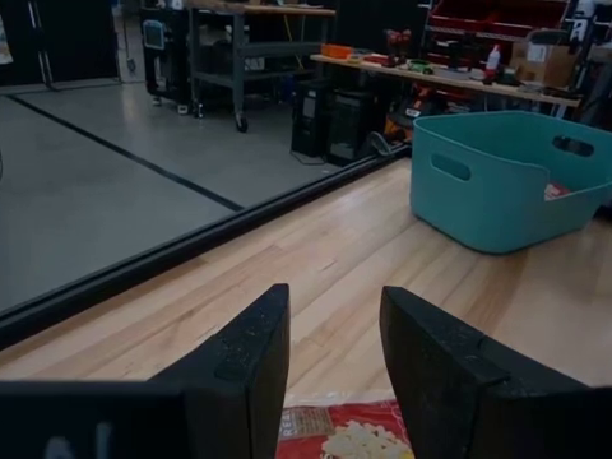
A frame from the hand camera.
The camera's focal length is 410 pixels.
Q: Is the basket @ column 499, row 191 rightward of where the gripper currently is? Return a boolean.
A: true
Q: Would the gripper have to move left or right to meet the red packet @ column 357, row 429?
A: right
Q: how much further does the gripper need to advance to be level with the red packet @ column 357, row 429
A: roughly 10.0 centimetres
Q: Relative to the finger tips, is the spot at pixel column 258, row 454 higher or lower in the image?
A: lower
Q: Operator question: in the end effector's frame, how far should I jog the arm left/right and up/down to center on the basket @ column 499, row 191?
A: right: 19.6 centimetres, down: 5.2 centimetres
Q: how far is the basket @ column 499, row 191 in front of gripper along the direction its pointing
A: roughly 32.8 centimetres
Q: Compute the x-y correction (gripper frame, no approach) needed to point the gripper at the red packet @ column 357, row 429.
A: right: 2.3 centimetres, down: 14.4 centimetres
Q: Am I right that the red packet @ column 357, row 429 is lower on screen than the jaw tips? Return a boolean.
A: true
